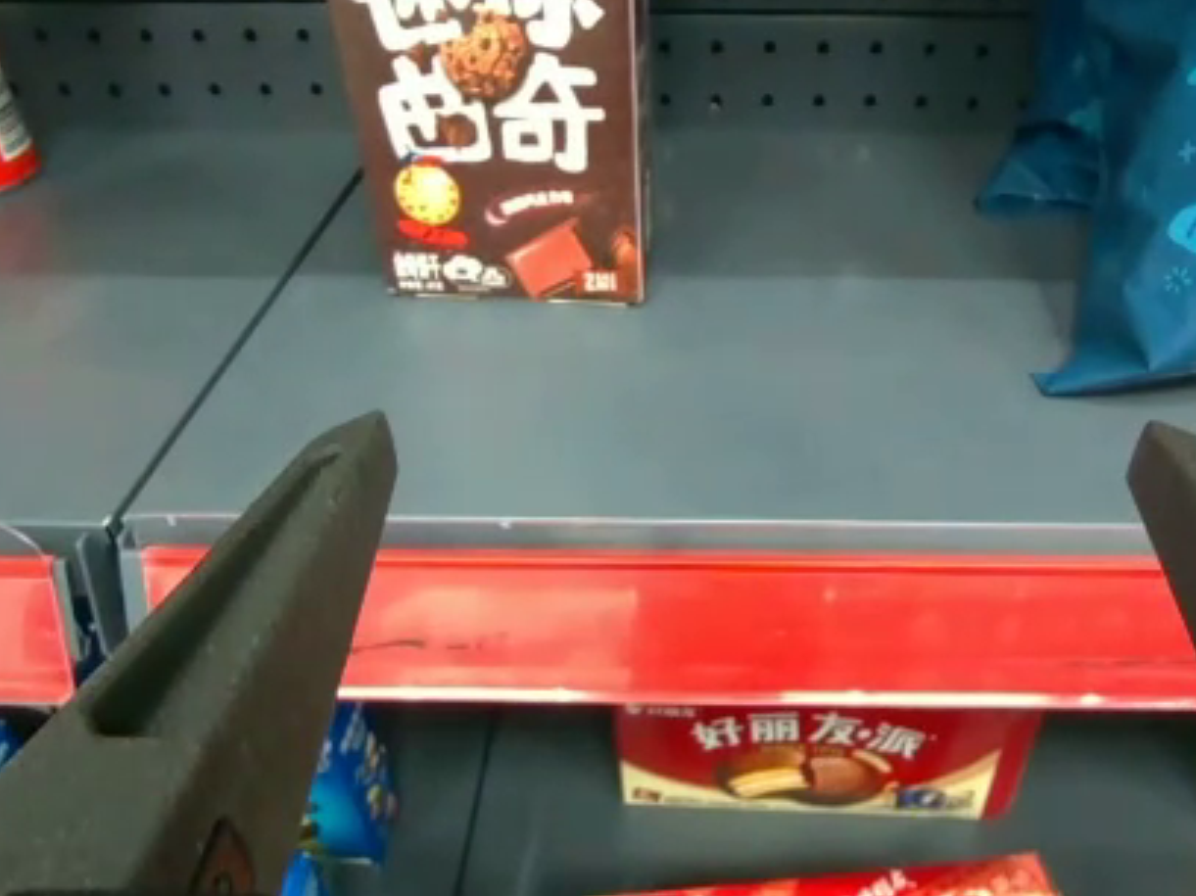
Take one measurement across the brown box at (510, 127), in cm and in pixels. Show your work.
Real size ≈ 9.1 cm
Endpoints: (359, 127), (639, 127)
Apparent size = 639 - 359 = 280 px
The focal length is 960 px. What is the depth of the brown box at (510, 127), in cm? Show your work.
Depth = focal length * real size / apparent size = 960 * 9.1 / 280 = 31.2 cm
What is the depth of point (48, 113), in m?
0.468
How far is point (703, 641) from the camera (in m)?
0.244
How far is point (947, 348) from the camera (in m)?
0.319
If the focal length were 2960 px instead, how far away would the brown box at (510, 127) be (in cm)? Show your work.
Depth = focal length * real size / apparent size = 2960 * 9.1 / 280 = 96.2 cm
